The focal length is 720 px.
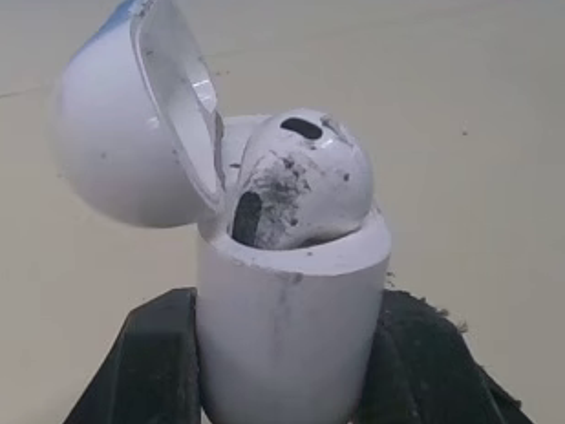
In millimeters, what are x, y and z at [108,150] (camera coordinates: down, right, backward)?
(-6, -16, -66)

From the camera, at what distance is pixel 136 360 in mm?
70

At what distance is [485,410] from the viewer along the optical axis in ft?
0.221

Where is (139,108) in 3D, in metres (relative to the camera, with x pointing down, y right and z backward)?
(-0.009, -0.013, -0.065)

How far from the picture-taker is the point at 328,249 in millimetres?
70

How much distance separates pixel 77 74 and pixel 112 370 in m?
0.029

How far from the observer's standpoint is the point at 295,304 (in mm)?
69

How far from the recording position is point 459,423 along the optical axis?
6.5 centimetres

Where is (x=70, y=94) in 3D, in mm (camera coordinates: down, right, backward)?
(-11, -20, -68)

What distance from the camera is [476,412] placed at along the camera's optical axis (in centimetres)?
6.7

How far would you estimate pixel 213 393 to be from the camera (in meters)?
0.078

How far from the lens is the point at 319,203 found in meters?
0.071

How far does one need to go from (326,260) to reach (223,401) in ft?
0.067

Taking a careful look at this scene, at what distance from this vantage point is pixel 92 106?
66 millimetres
